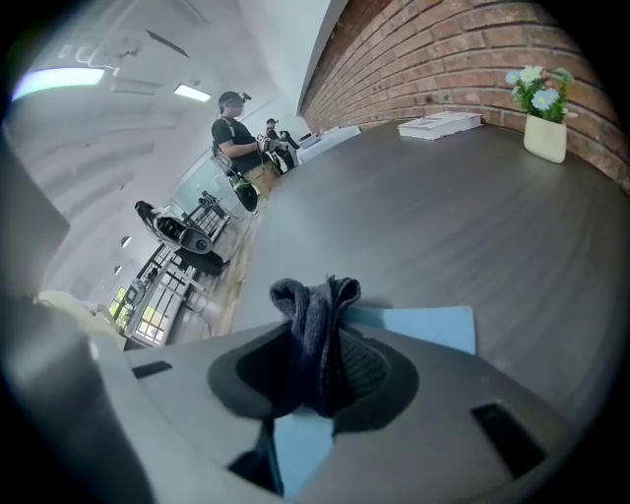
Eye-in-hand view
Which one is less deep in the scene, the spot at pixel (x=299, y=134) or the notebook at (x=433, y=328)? notebook at (x=433, y=328)
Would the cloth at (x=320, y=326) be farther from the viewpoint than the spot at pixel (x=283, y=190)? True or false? False.
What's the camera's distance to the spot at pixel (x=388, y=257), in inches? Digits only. 6.0
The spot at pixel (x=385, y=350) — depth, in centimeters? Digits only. 6.0
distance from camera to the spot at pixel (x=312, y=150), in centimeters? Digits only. 115.1
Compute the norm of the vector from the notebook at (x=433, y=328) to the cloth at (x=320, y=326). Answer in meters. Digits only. 0.082
